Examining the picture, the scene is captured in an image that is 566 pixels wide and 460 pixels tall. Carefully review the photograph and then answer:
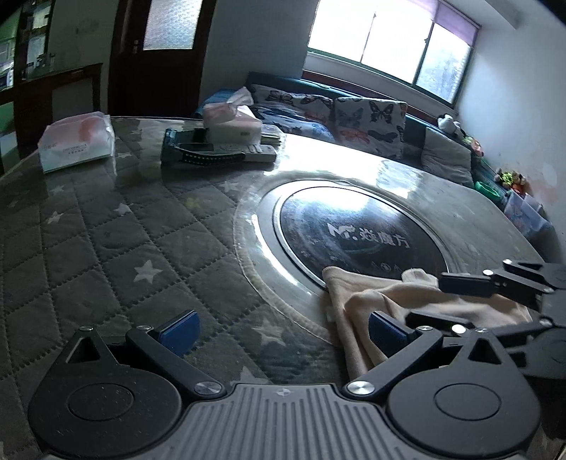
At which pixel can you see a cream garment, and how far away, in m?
[407,301], 0.213 m

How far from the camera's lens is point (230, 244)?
0.24 meters

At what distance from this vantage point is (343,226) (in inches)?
12.36

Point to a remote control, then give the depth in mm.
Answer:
[226,154], 350 mm

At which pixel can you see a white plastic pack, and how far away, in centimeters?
[76,142], 26.5 centimeters

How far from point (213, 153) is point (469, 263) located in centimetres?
40.7

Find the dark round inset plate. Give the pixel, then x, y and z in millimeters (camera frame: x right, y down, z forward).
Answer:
(361,234), at (93, -17, 310)

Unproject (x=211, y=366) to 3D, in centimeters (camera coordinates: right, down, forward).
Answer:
(-4.6, 7.4, 14.8)

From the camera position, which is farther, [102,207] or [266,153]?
[266,153]

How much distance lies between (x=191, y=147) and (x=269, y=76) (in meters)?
1.75

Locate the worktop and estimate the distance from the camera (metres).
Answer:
[106,230], 0.212 metres

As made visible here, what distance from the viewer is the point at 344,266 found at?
25.8cm

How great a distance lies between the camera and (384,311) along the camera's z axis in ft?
0.63

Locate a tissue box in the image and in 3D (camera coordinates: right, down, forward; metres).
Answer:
(232, 122), at (-0.084, -0.199, 0.377)

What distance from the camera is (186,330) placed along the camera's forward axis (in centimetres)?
11.7

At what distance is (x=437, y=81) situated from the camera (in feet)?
7.72

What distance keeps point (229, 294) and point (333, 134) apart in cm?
189.1

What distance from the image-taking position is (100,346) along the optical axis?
69 millimetres

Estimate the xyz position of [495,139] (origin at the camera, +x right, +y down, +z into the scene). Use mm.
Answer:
(2254, -1161, 1945)

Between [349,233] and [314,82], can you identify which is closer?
[349,233]

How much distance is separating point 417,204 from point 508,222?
457 mm

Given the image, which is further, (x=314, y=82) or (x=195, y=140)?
(x=314, y=82)

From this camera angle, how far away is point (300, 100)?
67.03 inches
